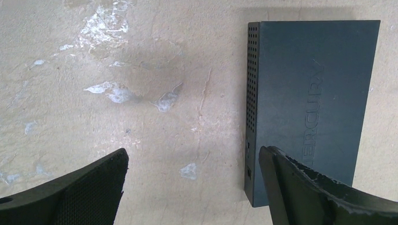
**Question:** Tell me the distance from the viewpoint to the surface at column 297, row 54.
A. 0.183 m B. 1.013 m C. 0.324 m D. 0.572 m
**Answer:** A

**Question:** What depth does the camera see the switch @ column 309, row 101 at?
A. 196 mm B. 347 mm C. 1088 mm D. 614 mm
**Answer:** A

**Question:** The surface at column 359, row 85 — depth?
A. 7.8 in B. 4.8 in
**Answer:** A

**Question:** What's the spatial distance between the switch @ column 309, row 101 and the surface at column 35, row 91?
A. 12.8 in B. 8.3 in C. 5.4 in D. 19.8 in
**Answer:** B

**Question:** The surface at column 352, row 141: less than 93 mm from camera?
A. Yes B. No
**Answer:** B

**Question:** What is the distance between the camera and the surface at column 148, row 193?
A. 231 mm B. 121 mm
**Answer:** A

